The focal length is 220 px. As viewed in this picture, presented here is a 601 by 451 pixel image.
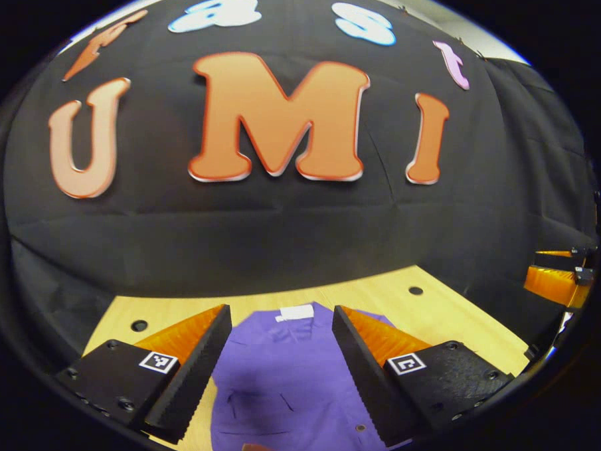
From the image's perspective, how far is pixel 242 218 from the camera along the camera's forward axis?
43.2 cm

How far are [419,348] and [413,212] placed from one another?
0.55m

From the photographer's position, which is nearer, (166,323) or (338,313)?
(338,313)

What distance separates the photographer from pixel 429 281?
2.212 feet

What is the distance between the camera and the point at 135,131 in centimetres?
28.6

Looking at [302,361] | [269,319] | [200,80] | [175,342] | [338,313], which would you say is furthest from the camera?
[269,319]

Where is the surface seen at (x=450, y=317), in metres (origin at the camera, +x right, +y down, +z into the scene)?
(0.496, 0.330, 0.499)

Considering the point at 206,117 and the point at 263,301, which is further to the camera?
the point at 263,301

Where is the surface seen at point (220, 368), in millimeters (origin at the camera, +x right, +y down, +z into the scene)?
(-171, 369, 353)

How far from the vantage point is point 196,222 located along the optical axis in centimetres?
41.0

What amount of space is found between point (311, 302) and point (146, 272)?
0.48 meters

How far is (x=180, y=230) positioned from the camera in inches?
16.20

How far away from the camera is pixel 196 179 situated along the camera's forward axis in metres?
0.36

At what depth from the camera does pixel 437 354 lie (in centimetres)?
6.4

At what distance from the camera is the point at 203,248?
445mm

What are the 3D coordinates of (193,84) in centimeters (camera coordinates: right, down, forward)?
(-19.1, -30.3, 27.4)

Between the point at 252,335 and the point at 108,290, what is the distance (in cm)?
49.9

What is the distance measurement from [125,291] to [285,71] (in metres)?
0.78

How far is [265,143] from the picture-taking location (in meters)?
0.36

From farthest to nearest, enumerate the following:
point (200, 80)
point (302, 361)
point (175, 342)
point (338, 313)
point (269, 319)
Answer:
point (269, 319), point (302, 361), point (200, 80), point (338, 313), point (175, 342)

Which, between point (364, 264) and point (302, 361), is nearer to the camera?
point (302, 361)

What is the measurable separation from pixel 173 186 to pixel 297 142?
0.26 metres

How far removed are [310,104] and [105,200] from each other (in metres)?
0.50
